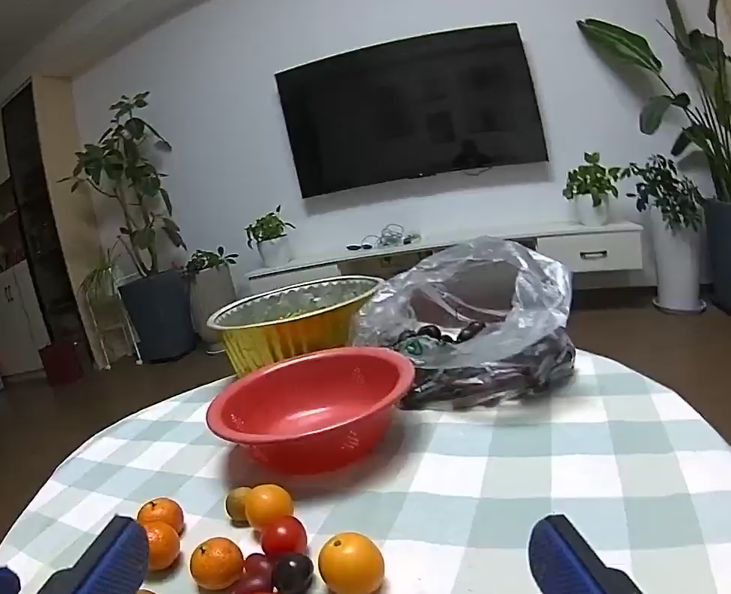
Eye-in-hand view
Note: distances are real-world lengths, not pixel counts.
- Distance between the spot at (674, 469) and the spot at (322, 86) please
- 2.55 metres.
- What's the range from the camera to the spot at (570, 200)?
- 2.27 metres.
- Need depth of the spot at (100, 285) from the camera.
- 2.77 metres.
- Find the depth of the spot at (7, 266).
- 3.11 metres.
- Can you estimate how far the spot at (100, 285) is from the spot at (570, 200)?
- 2.93 metres.
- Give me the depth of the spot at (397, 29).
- 2.27 metres.
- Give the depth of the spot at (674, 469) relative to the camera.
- 0.28 metres.
